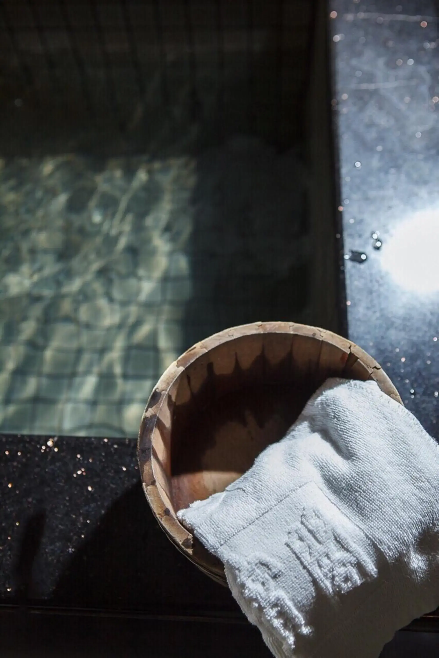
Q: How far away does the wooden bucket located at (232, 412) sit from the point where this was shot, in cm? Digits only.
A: 77
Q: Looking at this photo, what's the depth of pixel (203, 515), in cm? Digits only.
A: 63
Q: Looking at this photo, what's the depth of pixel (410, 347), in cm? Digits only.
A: 84
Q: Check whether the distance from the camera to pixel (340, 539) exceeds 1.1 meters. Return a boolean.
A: false
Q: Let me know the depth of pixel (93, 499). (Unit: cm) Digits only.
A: 79
